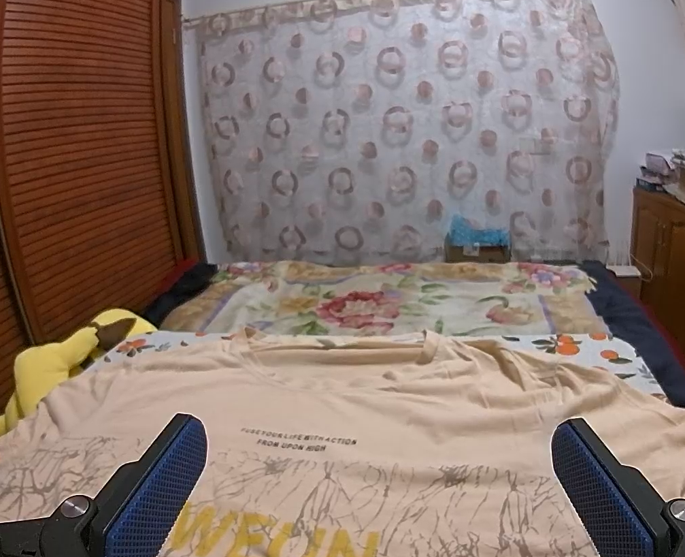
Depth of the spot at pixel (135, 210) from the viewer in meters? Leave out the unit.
1.24
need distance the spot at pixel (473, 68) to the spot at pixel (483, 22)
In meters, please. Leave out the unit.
0.27
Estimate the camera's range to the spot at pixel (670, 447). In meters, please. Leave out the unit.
0.23
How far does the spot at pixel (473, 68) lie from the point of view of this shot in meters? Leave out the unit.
1.88
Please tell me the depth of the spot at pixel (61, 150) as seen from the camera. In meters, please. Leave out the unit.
0.90
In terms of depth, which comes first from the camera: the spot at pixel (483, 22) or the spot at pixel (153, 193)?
spot at pixel (153, 193)
